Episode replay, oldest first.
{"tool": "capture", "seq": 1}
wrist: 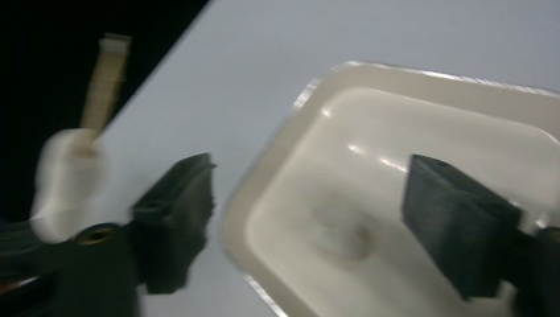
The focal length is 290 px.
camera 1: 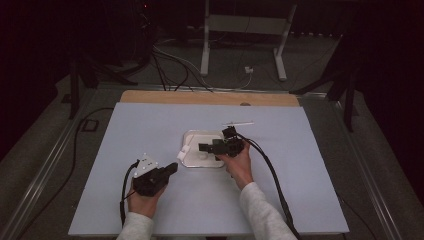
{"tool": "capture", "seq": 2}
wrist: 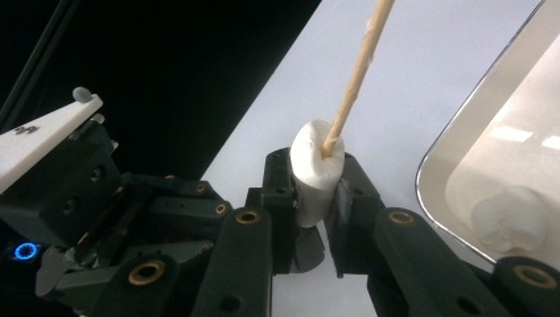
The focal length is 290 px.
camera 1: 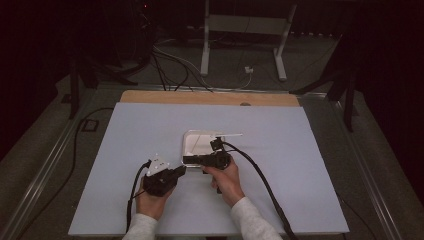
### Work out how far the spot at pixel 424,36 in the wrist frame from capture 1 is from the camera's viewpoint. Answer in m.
Its depth is about 0.199 m.

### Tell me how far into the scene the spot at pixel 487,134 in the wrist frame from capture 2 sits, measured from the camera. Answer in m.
The depth is 0.154 m.

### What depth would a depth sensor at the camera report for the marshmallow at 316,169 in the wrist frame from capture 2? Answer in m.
0.088 m from the camera.

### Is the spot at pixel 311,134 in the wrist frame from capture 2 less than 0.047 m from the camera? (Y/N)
N

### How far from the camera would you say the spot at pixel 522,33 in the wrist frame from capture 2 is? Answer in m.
The camera is 0.147 m from the spot at pixel 522,33 in the wrist frame from capture 2.

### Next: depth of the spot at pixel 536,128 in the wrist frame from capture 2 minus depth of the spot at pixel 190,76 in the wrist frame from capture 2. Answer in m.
Just about -0.749 m.

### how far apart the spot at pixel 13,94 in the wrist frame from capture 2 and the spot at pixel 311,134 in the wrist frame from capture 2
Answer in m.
Around 1.058 m, point to point.

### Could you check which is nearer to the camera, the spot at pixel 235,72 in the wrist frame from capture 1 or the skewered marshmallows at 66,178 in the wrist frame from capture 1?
The skewered marshmallows at 66,178 in the wrist frame from capture 1 is closest.

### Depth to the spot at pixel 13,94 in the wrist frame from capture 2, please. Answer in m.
Estimated at 0.807 m.

